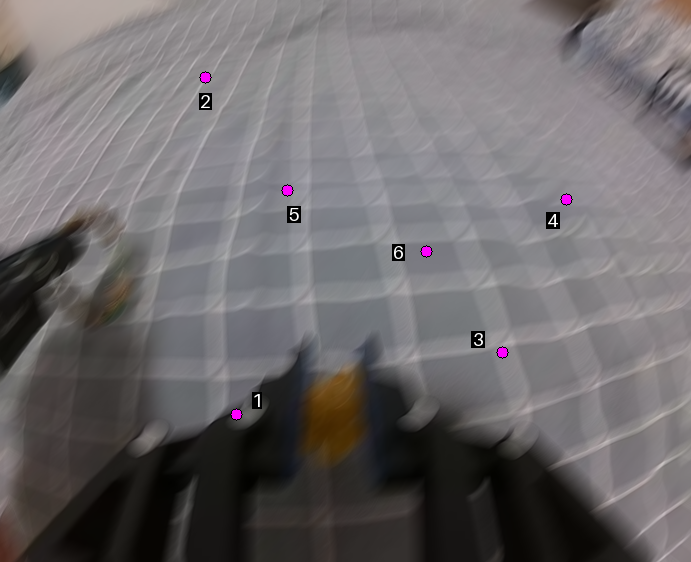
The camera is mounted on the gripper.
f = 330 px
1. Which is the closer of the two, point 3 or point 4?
point 3
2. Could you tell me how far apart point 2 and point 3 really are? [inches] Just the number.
19.5
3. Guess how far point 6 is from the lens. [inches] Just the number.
7.3
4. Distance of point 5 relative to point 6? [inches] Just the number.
4.2
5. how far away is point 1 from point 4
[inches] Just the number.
10.4
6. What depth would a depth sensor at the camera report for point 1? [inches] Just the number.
2.8
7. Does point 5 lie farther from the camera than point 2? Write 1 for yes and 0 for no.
0
